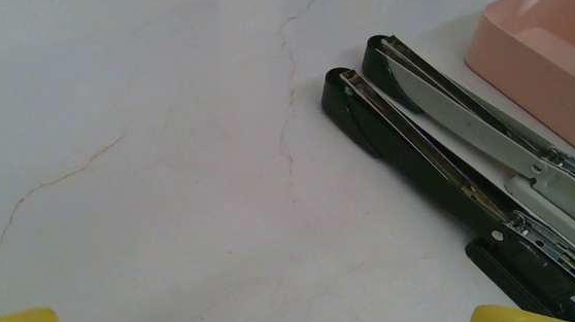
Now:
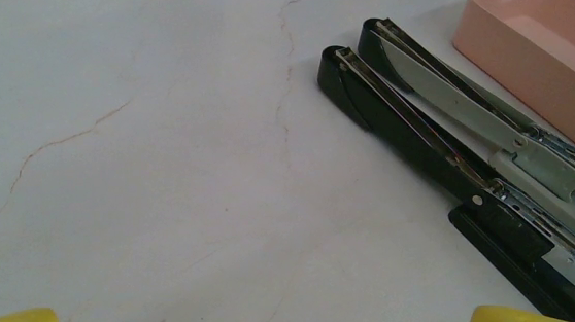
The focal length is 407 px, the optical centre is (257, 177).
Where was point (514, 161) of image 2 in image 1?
[533, 186]
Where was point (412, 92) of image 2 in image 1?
[421, 113]
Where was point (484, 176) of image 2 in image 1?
[503, 208]
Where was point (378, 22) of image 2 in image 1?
[383, 39]
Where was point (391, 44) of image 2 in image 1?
[397, 64]
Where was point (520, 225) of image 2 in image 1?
[546, 264]
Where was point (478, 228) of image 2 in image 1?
[498, 265]
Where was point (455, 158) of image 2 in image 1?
[471, 188]
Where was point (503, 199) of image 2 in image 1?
[525, 234]
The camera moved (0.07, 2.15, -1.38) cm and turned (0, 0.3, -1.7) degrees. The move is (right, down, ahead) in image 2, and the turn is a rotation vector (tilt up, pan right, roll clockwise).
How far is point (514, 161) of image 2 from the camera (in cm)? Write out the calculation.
In image 1: (533, 186)
Lens distortion: small
Corrected for the turn = (533, 186) rotated by (0, -0.3, 1.7) degrees = (530, 194)
Disparity in y = 194 - 161 = 33 px
Pixels from centre = 194 - 177 = 17 px
Depth = (focal length · move down - pixels from centre · move ahead) / disparity = (407 · 2.15 - 17 · (-1.38)) / 33 = (875.05 - (-23.46)) / 33 = 898.51 / 33 = 27.2 cm
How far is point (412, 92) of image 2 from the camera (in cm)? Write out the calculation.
In image 1: (421, 113)
Lens distortion: small
Corrected for the turn = (421, 113) rotated by (0, -0.3, 1.7) degrees = (420, 118)
Disparity in y = 118 - 92 = 26 px
Pixels from centre = 118 - 177 = -59 px
Depth = (focal length · move down - pixels from centre · move ahead) / disparity = (407 · 2.15 - (-59) · (-1.38)) / 26 = (875.05 - 81.42) / 26 = 793.63 / 26 = 30.5 cm
